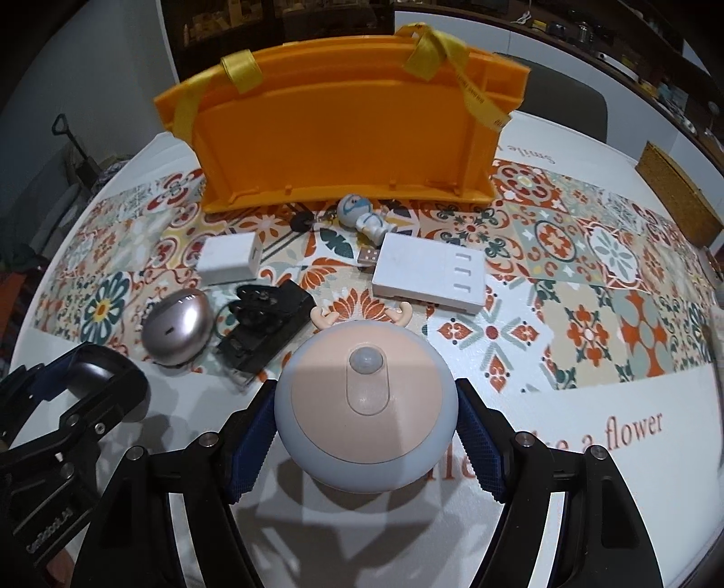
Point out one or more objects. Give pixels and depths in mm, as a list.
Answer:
- flat white hub [430, 283]: 177 mm

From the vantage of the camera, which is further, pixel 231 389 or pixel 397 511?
pixel 231 389

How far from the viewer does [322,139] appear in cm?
19.0

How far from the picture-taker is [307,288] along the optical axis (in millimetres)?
199

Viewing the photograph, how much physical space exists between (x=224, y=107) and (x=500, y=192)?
0.899 ft

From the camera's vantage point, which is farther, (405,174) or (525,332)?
(405,174)

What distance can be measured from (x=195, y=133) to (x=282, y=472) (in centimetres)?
25.6

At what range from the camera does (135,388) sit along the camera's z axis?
3.85 inches

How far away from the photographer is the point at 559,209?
0.248 m

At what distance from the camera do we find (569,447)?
0.132 meters

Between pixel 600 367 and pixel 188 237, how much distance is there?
0.394 meters

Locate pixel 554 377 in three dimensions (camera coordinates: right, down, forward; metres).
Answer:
(0.130, 0.046, 0.157)

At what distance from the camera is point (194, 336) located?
0.160 metres

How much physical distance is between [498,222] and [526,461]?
0.746ft

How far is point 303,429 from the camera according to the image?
0.085 meters

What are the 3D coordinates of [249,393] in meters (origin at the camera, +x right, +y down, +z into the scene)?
(-0.074, 0.052, 0.161)

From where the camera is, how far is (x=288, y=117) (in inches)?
6.55

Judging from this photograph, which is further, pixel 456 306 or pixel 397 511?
pixel 456 306
